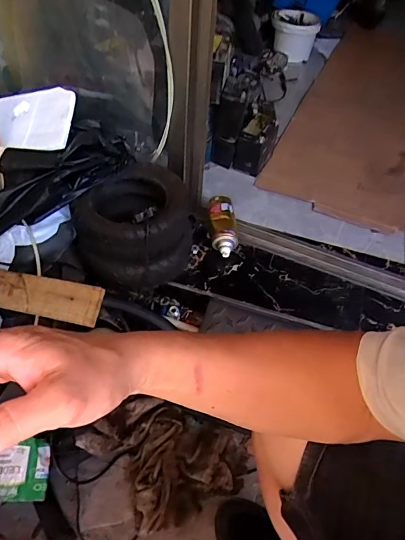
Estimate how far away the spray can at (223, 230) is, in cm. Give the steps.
Opposite edges: (219, 195), (226, 258)
Actual size ≈ 16.1 cm
Size in pixels = sqrt((226 - 219)^2 + (258 - 195)^2) = 63 px
Focal length ≈ 410 px
Distance from the camera = focal length * actual size / size in pixels = 410 * 16.1 / 63 = 104.8 cm
